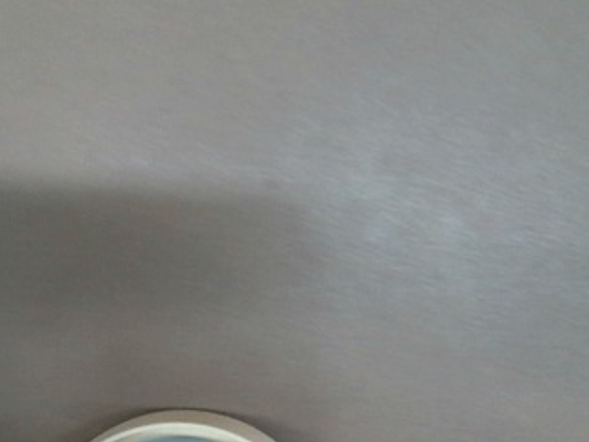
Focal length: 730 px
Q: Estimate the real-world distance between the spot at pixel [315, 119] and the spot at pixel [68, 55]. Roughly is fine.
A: 2 inches
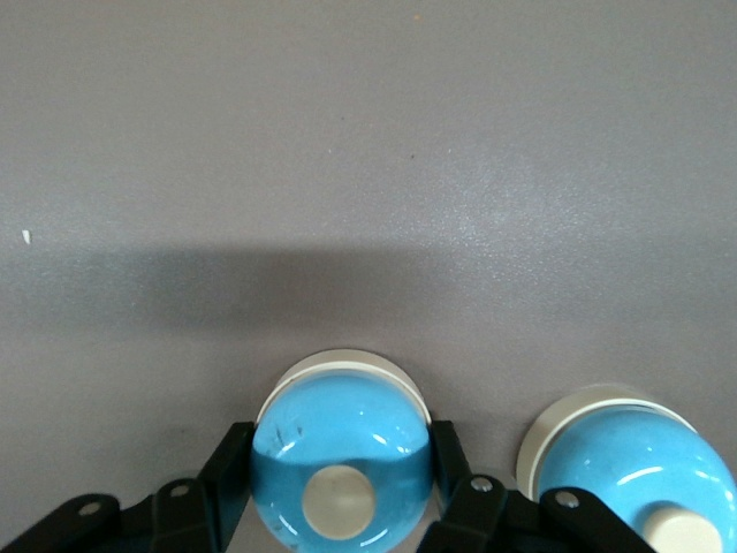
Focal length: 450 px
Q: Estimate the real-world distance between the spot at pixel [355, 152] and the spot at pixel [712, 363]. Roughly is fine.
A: 6 inches
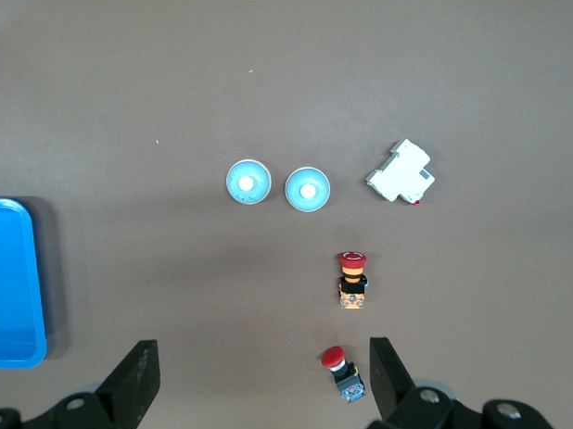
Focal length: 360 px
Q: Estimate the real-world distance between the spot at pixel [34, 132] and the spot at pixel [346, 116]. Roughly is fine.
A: 18 inches
